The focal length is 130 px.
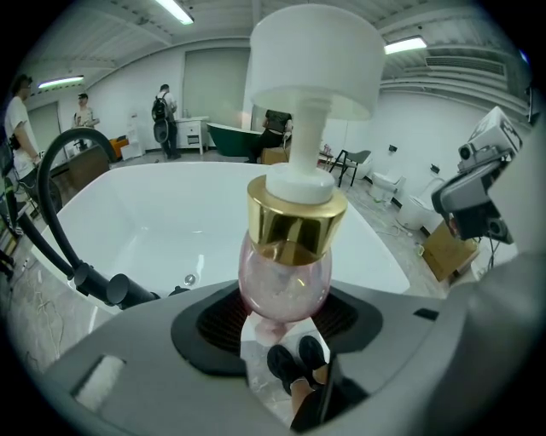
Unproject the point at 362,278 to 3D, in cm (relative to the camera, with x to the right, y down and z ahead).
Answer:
(25.3, 17.6, 30.9)

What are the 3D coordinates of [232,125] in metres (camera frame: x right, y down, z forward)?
(-1.022, -2.255, 2.672)

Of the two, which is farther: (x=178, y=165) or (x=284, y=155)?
(x=284, y=155)

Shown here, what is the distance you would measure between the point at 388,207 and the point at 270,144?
243.8 centimetres

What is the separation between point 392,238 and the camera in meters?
1.33

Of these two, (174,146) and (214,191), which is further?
(174,146)

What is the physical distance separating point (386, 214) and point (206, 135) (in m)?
4.03

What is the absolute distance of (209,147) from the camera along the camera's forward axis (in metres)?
2.82

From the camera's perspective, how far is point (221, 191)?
724 mm

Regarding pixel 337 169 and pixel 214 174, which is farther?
pixel 337 169

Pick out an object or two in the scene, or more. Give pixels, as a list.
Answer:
- bottle (286, 276)

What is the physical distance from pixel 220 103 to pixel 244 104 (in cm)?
58.1

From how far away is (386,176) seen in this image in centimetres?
207.4

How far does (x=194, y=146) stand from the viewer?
7.892 feet

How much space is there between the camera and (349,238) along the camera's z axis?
413 millimetres

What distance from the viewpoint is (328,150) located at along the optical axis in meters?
2.33

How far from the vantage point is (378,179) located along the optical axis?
1.96m

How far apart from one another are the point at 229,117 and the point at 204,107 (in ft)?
2.23
